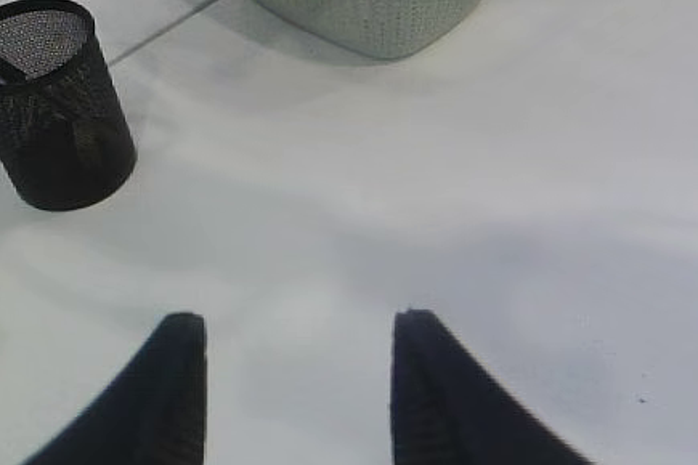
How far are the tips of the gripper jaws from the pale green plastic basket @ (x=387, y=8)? 43 cm.
